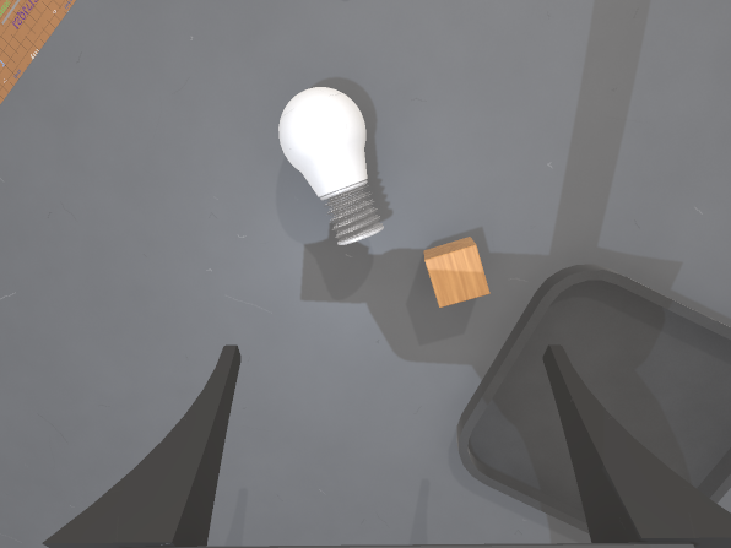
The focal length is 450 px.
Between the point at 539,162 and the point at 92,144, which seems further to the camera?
the point at 92,144

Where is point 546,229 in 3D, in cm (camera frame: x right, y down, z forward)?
(9.7, -2.3, 23.7)

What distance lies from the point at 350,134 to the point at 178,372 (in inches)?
7.31

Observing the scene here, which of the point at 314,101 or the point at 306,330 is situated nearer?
the point at 314,101

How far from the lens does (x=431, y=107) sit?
22.9 cm

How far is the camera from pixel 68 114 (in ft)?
0.822

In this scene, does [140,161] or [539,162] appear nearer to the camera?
[539,162]

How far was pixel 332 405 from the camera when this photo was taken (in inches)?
10.87

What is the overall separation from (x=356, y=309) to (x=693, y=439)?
20.8 centimetres

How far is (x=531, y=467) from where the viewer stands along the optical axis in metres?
0.268

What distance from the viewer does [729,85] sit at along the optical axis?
21.1cm

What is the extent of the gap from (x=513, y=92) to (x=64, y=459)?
36.6cm

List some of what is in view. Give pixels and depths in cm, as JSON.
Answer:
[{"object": "bulb", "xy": [331, 157], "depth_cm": 20.3}, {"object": "block", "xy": [456, 272], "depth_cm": 22.1}, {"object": "tray", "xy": [633, 372], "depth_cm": 24.7}]

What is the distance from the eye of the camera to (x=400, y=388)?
0.268 meters

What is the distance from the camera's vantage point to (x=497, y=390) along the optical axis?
0.258 m

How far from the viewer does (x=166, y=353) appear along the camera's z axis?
280 millimetres

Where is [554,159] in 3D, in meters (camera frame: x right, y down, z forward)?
(0.097, -0.058, 0.228)

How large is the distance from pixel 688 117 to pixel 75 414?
1.310 feet
